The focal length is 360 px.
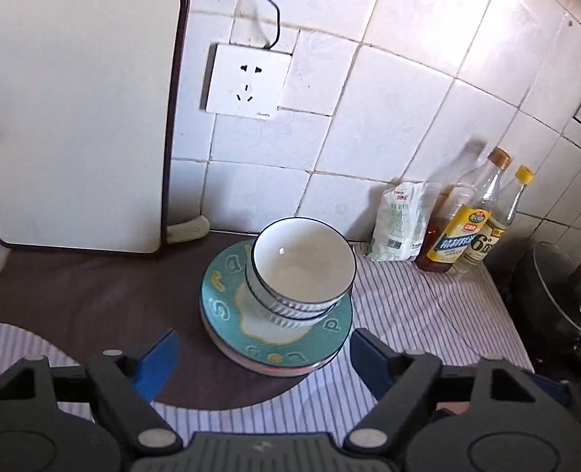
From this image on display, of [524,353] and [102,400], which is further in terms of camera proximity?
[524,353]

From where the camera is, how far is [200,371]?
39.0 centimetres

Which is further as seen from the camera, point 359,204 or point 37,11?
point 359,204

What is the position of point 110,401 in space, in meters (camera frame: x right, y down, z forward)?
(-0.040, 0.037, 0.067)

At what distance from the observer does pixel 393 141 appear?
50.2 centimetres

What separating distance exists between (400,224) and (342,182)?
12.0 centimetres

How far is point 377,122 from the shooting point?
0.47 meters

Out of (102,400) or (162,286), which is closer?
(102,400)

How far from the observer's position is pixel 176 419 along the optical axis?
340mm

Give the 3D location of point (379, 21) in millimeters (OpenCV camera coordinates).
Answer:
(113, -259, 368)

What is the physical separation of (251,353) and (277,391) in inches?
2.46

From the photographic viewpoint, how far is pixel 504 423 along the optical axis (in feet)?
0.18

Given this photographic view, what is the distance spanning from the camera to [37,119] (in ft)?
1.09

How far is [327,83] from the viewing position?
42.3cm

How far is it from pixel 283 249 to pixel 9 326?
36.5cm

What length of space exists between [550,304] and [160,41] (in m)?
0.75

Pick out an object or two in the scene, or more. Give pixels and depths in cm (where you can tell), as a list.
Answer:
- wall socket [249,81]: 40.0 cm
- dark lidded pot [560,300]
- white cutting board [73,117]: 34.6 cm
- teal patterned plate [276,339]: 42.5 cm

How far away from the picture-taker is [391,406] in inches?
2.81
